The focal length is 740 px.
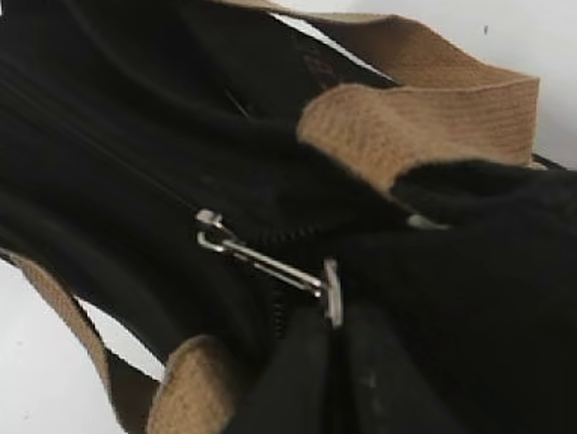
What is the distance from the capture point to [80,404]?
1.295 feet

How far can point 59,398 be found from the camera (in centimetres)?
40.3

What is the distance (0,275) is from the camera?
1.484 feet

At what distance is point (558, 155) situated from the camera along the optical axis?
11.60 inches

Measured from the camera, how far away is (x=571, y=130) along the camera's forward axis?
0.966 feet

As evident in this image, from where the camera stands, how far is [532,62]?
31.0cm

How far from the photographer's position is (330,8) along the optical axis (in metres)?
0.376

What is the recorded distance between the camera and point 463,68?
271 millimetres

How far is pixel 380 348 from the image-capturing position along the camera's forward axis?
10.2 cm

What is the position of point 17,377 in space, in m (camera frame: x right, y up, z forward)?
(-0.148, -0.088, 0.423)

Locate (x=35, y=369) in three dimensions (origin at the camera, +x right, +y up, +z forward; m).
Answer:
(-0.137, -0.083, 0.418)

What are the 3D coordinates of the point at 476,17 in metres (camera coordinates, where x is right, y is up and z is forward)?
(0.085, 0.091, 0.330)
